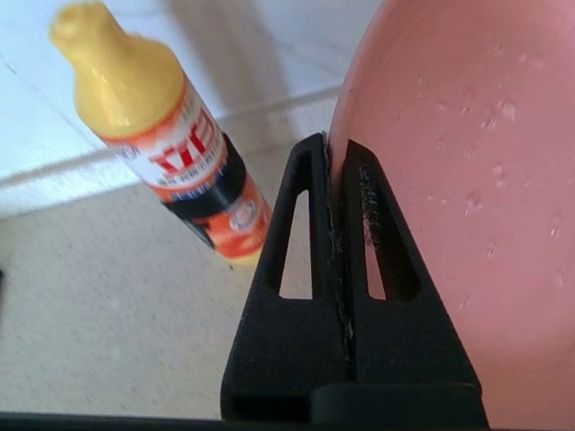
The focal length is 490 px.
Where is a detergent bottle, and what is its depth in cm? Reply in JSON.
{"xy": [158, 131], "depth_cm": 23.4}
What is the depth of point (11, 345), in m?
0.409
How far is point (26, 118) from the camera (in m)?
0.389
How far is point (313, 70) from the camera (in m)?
0.388
